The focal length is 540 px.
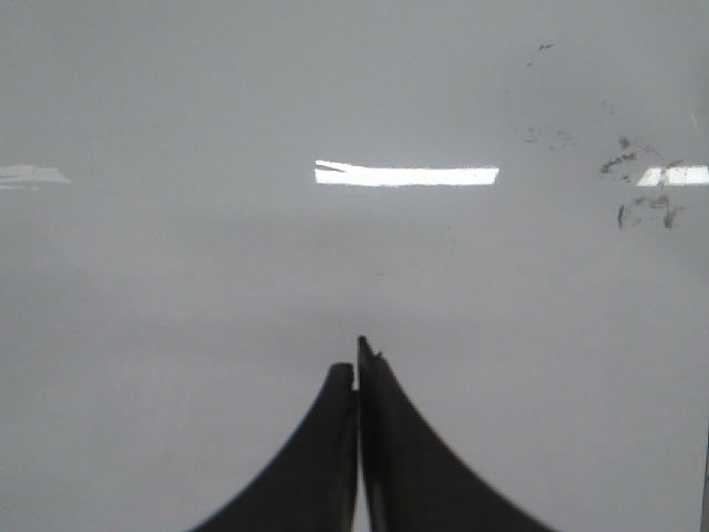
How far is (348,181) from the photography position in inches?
14.25

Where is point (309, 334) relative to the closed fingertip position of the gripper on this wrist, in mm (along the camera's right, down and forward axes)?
(-31, 23, 254)

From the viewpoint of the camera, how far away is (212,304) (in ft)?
1.22

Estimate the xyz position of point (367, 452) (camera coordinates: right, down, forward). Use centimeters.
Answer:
(0.3, 3.5, 9.7)

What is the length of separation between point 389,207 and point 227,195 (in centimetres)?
10.8

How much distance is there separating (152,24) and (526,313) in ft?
1.01

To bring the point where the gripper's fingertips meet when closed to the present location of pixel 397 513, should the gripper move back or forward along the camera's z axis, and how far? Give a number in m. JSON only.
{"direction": "back", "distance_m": 0.053}

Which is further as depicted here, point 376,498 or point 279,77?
point 279,77

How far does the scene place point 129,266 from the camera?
37.0cm

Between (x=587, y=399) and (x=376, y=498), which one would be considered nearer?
(x=376, y=498)

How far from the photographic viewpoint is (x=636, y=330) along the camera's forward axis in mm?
364

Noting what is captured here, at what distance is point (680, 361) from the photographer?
36.4cm

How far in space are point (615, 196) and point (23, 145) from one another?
39.1 centimetres

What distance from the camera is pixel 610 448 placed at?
36.8cm

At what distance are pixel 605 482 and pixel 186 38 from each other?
1.323 feet

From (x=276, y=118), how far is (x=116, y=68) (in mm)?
108

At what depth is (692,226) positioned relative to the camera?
360mm

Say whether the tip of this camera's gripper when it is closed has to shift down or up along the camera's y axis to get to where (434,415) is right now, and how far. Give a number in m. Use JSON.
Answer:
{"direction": "down", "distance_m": 0.078}

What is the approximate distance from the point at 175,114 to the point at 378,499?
33.0cm

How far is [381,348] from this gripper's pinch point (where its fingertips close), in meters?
0.26

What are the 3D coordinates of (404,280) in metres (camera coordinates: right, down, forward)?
(0.036, 0.019, 0.366)

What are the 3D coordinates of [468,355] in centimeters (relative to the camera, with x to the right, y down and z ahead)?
(7.9, 6.9, 36.8)

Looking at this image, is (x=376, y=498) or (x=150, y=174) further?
(x=150, y=174)

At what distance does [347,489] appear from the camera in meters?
0.07

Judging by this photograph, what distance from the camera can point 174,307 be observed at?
0.37 m
